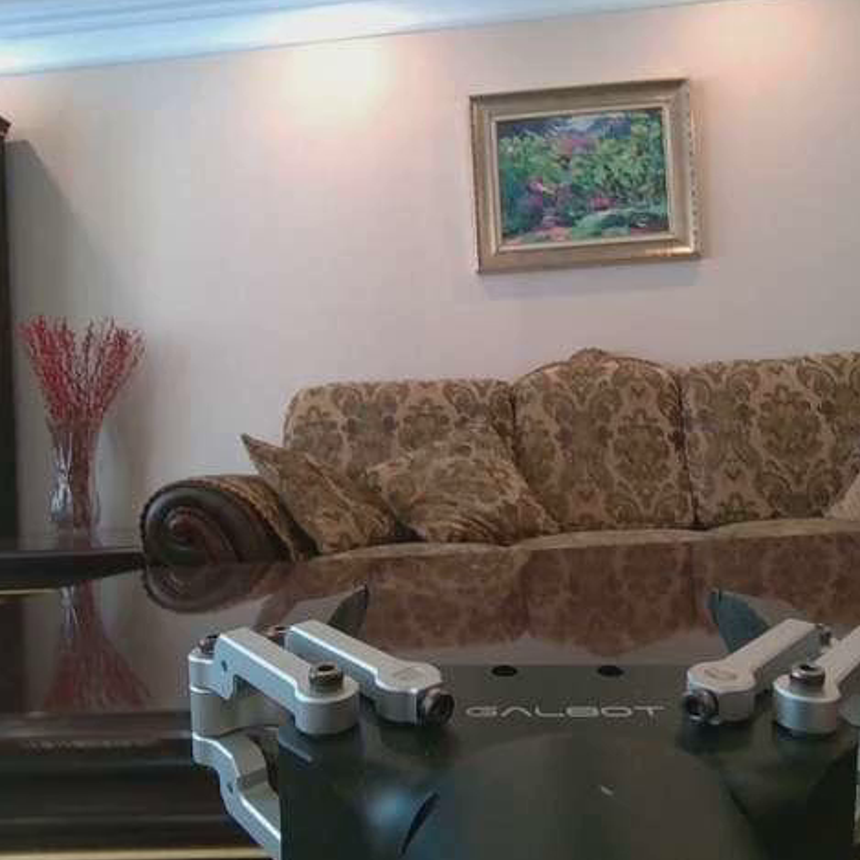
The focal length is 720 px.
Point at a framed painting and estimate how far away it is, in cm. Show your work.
Location: (582, 171)
Edge pixels: (475, 183), (694, 167)
Size in pixels = √((694 - 475)² + (183 - 167)²) = 220 px
Physical size ≈ 74.0 cm
Depth = focal length · physical size / size in pixels = 720 · 74.0 / 220 = 242.2 cm
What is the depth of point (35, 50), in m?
2.59
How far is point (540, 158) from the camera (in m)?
2.44
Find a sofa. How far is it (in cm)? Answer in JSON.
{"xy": [606, 452], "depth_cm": 209.2}
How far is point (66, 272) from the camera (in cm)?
254.6
